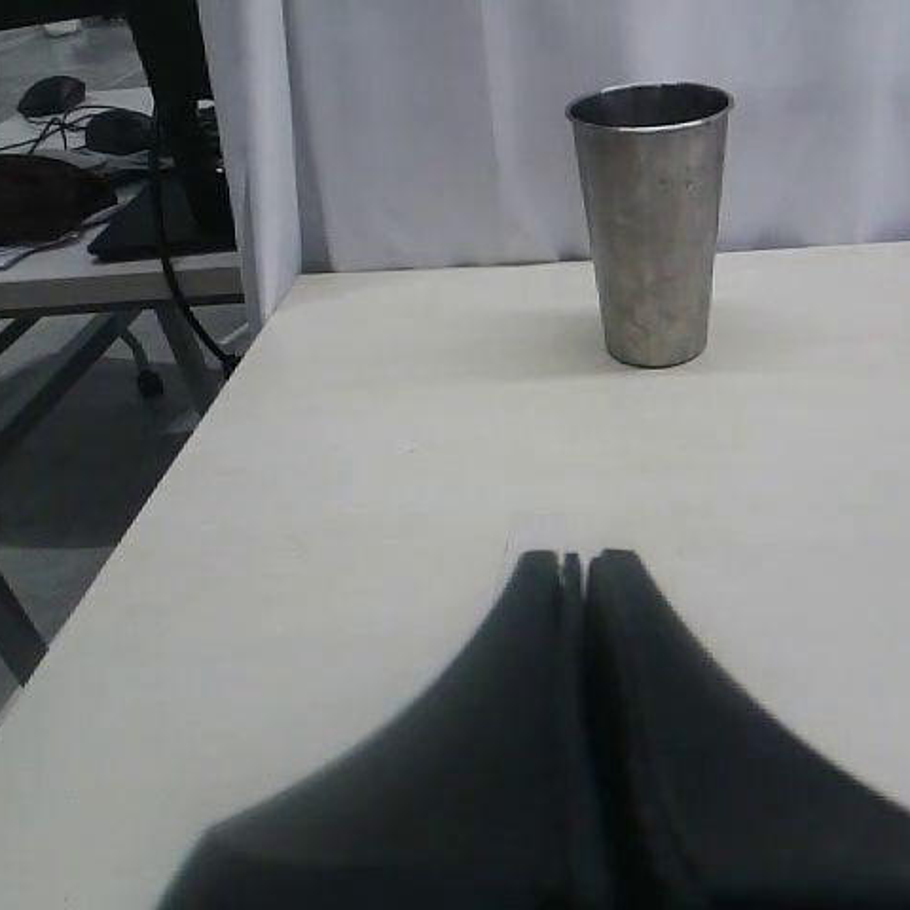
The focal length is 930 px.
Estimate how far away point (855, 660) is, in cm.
35.7
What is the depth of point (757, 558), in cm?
40.9
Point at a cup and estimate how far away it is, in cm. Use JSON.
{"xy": [649, 220], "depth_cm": 49.7}
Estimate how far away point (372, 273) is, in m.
0.707
